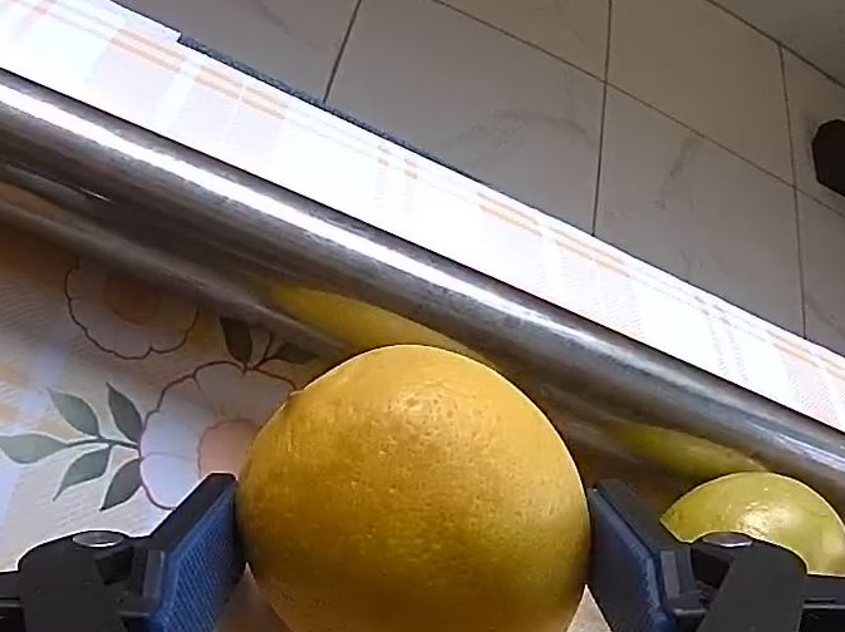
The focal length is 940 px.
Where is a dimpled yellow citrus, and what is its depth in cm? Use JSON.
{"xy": [409, 499], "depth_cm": 12.2}
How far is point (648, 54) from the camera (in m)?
1.12
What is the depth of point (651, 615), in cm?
10.1
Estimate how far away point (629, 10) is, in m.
1.15
